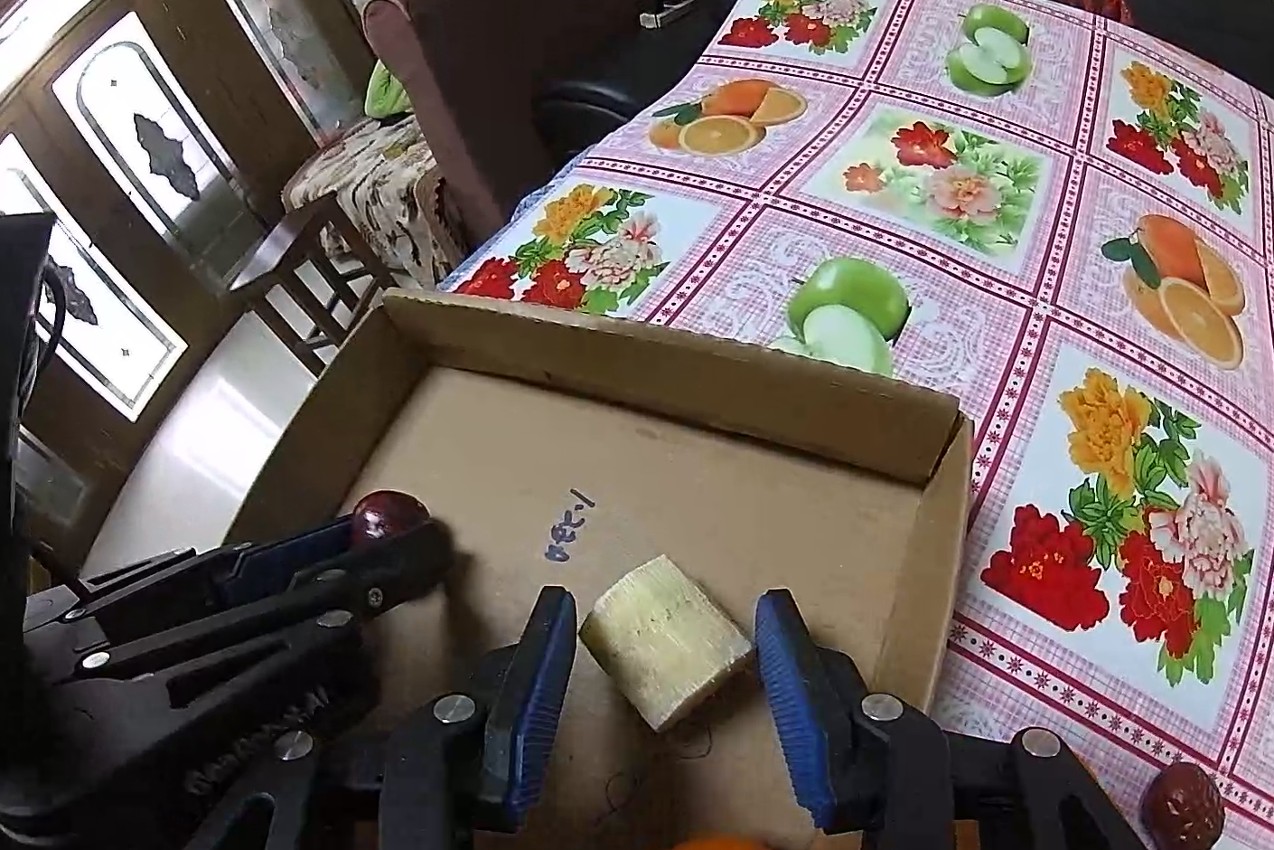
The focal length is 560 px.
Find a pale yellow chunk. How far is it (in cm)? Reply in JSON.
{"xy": [657, 635], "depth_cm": 11.6}
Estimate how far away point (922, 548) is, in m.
0.13
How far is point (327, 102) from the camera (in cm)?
209.0
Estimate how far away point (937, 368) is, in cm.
16.4
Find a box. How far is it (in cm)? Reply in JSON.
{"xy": [763, 467], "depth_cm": 15.9}
